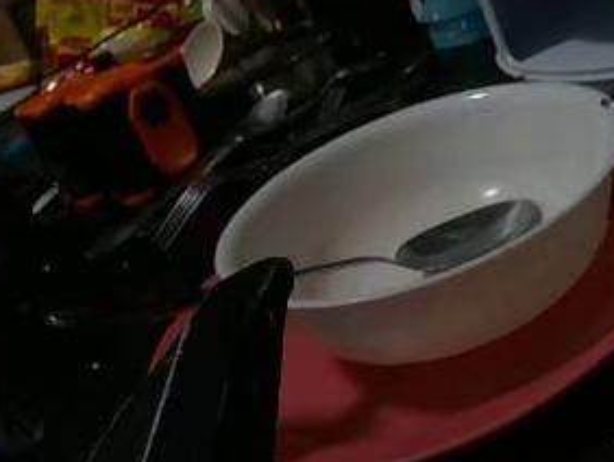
Operator: Which sits further from the lens, the spoon located at x=425, y=249 or the spot at x=445, y=73?
Robot: The spot at x=445, y=73 is more distant.
Operator: How big is the depth gap between the spot at x=495, y=345 and the spot at x=251, y=301?
Robot: It's 195 mm farther away.
Operator: Find the distance between the spot at x=534, y=273 and the camera.
Robot: I'd estimate 255 mm.
Operator: Which lies at a shorter distance from the camera: the spot at x=338, y=338 or the spot at x=329, y=280?
Robot: Should be the spot at x=338, y=338.
Operator: Is the spot at x=177, y=402 out past 64 mm from the camera? (Y/N)
Robot: Y.
Operator: From the spot at x=495, y=345, how far is the spoon located at x=425, y=249?
Robot: 67 mm
Operator: Give the 3D distance separating the spot at x=251, y=301 and the spot at x=338, y=338.
Robot: About 185 mm, straight-line.
